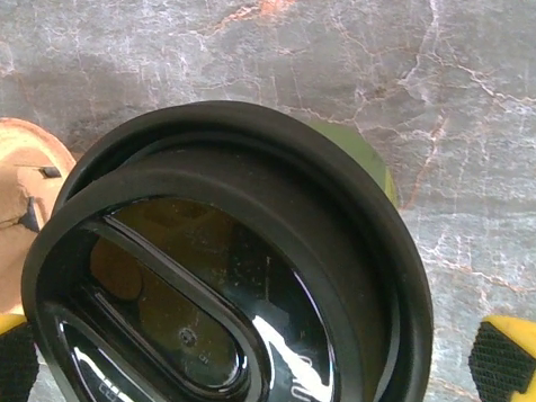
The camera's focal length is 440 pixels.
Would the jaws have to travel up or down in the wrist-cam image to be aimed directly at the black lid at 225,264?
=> Up.
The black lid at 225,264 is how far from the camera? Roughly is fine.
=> 3 inches.
